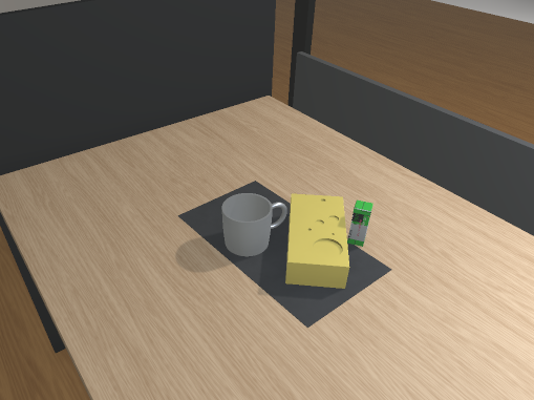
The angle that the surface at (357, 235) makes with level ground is 90°.
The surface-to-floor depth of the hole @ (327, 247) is 0.2 inches.
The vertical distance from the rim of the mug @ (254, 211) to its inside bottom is 3.3 inches.
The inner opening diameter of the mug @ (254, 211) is 3.5 inches.
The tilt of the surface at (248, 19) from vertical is 0°.
